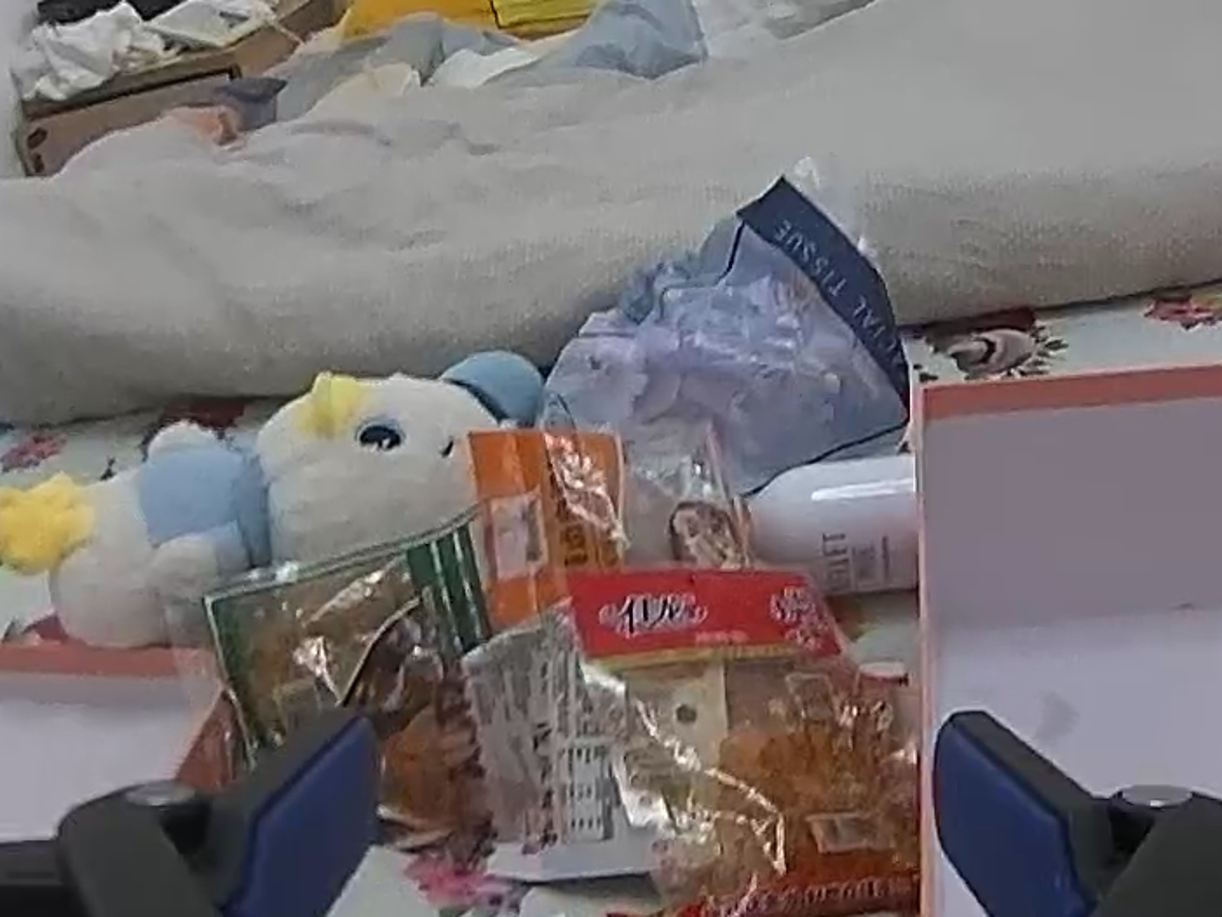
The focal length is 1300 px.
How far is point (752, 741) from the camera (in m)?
0.448
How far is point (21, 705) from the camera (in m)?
0.575
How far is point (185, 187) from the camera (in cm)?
90.7
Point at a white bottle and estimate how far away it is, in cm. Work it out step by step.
Location: (842, 516)
Endpoints: (828, 462), (841, 595)
Apparent size = sqrt((841 - 828)^2 + (595 - 462)^2) = 134 px
Physical size ≈ 5.8 cm
Depth = focal length * physical size / apparent size = 1300 * 5.8 / 134 = 56.3 cm
